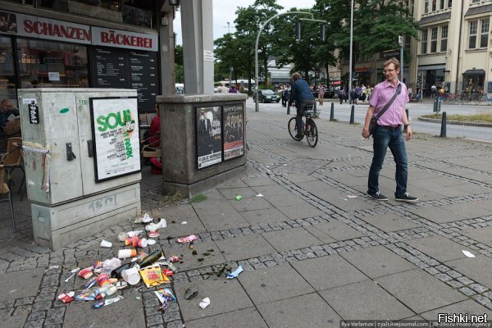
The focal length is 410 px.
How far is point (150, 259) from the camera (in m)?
3.850
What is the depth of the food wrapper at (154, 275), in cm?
355.7
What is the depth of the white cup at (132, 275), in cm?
351.4
